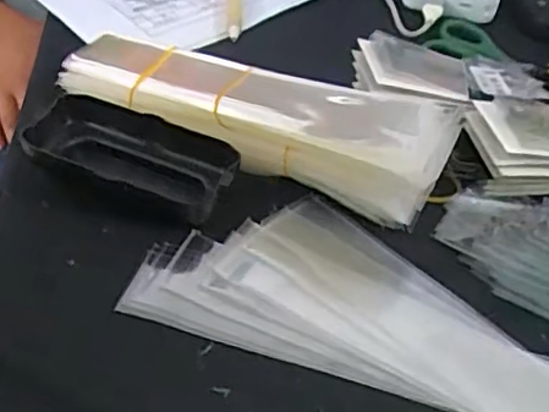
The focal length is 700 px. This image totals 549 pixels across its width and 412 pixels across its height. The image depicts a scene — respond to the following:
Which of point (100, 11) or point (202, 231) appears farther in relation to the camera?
point (100, 11)

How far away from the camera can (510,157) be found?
0.370 metres

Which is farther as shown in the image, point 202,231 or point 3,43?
point 3,43

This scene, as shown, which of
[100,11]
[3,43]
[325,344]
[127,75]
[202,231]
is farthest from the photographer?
[3,43]

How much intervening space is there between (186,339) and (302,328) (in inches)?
2.09

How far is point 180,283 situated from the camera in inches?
12.95

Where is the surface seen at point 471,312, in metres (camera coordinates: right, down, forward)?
(0.092, 0.050, 0.333)

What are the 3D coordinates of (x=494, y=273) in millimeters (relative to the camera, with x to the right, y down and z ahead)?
(108, 33, 350)

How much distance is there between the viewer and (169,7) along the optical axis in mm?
494

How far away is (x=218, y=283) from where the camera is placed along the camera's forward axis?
1.082 feet

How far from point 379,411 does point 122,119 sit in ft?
0.671

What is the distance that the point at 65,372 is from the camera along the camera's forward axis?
0.958 feet

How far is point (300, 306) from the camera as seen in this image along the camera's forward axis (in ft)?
1.079

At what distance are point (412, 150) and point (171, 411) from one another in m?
0.155

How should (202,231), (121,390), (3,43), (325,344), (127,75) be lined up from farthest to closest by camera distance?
(3,43) → (127,75) → (202,231) → (325,344) → (121,390)

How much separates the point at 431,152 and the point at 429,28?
202 millimetres

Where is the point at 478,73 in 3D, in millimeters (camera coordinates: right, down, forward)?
(124, -80, 431)

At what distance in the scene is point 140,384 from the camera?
0.291 metres

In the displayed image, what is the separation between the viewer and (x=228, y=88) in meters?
0.374

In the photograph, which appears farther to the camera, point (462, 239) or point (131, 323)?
point (462, 239)

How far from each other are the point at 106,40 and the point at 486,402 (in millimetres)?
290

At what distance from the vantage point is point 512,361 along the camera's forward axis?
31.7cm

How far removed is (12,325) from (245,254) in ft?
0.371
